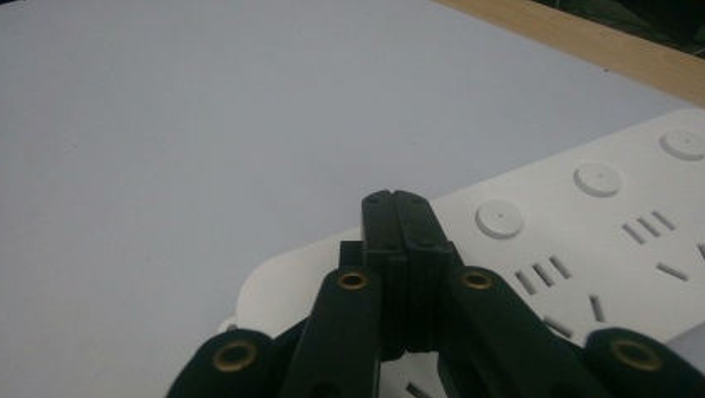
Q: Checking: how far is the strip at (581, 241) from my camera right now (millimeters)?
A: 116
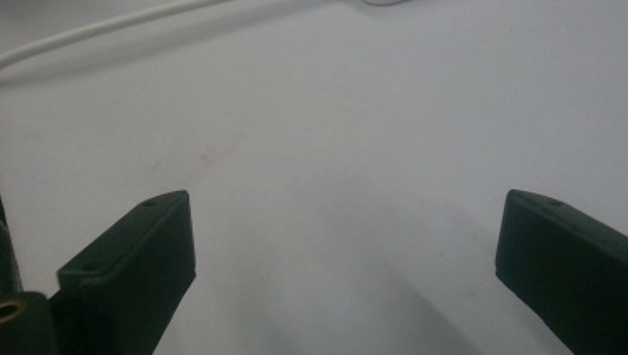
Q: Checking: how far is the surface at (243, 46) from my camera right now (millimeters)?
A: 228
